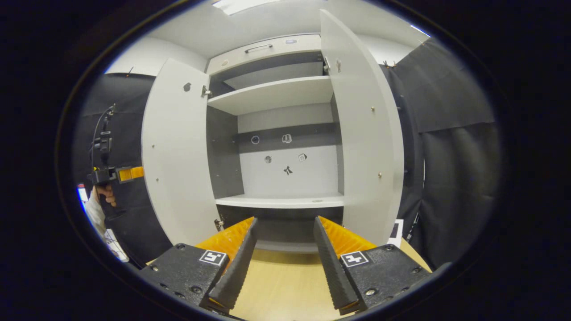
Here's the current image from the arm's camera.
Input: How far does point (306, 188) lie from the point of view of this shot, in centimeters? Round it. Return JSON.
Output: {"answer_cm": 68}
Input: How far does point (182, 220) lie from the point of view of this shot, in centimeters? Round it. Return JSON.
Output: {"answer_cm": 34}
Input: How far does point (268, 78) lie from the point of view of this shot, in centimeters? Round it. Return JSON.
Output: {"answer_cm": 54}
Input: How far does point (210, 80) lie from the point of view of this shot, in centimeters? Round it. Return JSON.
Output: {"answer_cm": 44}
